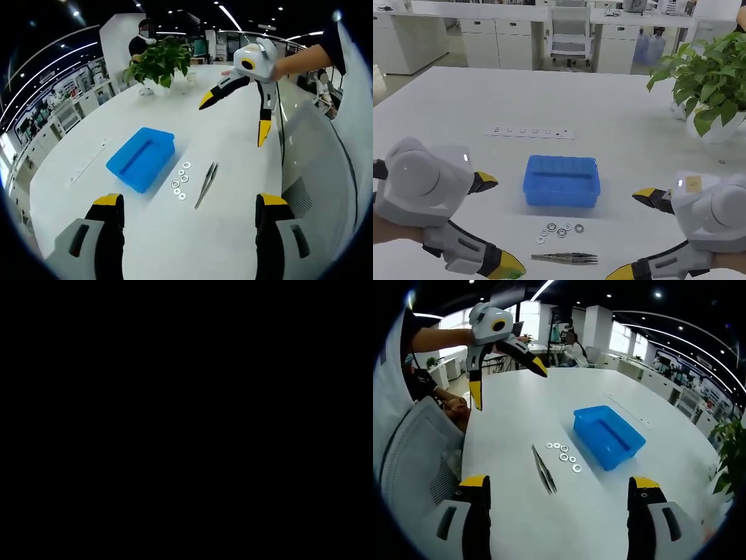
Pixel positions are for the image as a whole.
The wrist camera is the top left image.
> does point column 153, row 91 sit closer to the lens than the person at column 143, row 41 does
yes
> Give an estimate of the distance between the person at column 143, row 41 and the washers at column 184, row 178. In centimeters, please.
about 153.5 cm
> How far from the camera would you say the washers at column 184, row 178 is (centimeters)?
about 27.3 cm
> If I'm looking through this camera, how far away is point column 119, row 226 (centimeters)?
about 6.1 cm
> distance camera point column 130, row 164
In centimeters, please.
about 31.7 cm
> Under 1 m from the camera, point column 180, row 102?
yes
